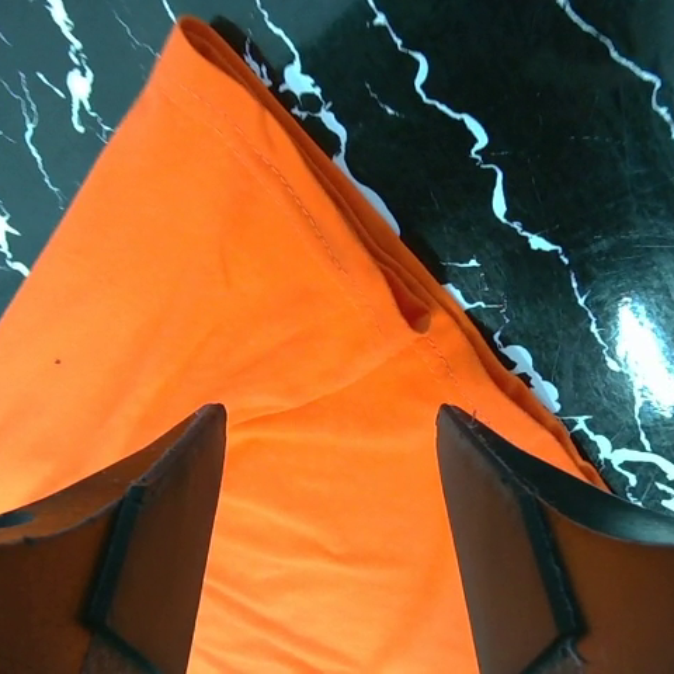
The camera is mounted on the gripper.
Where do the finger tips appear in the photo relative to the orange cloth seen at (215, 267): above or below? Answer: In the photo, the finger tips are below the orange cloth seen at (215, 267).
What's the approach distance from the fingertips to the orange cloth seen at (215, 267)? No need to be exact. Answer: Something like 3 inches.
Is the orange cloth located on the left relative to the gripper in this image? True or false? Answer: true
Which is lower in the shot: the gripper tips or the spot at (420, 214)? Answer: The gripper tips are lower in the shot.
